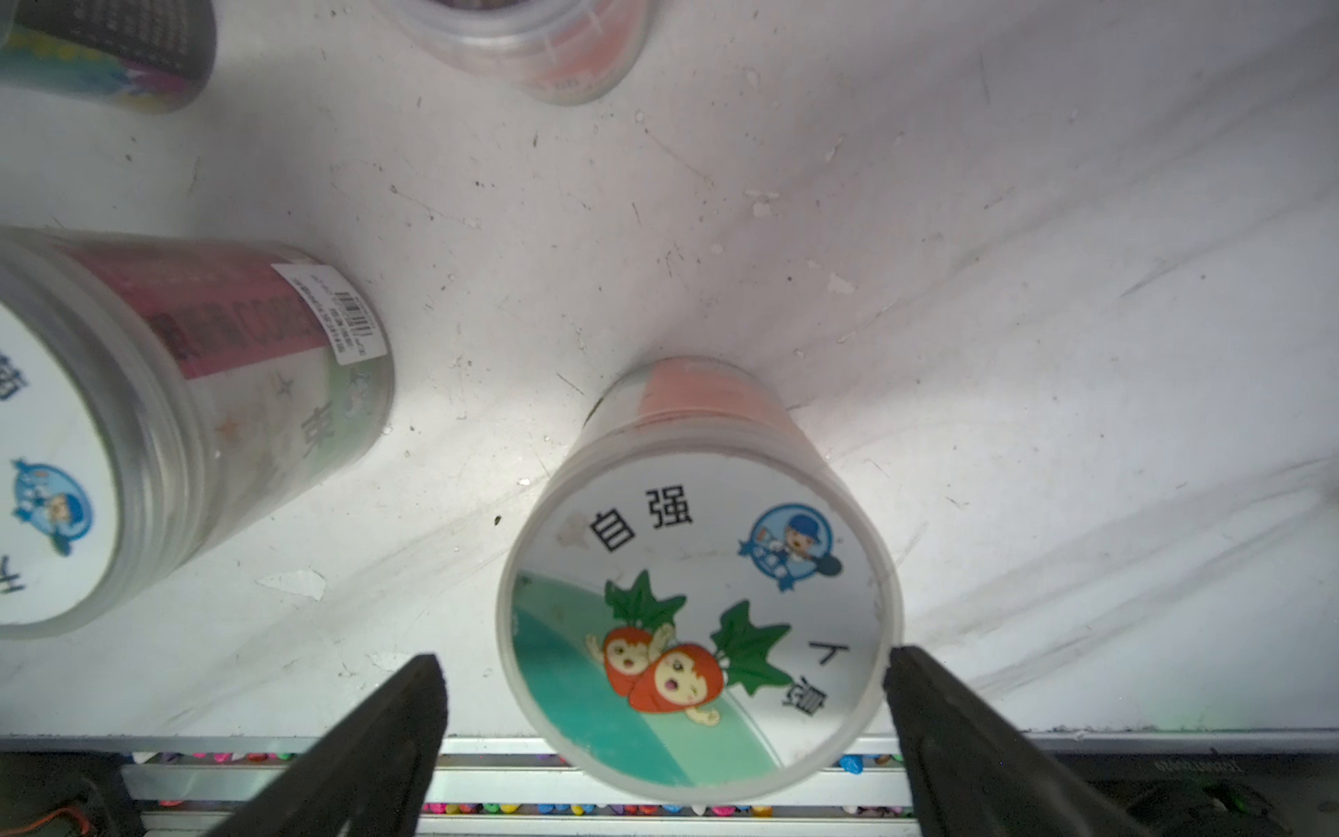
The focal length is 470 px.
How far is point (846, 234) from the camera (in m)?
0.155
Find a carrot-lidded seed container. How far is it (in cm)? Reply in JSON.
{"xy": [699, 602], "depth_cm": 9.2}
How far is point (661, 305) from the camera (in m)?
0.164
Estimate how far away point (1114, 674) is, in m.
0.195
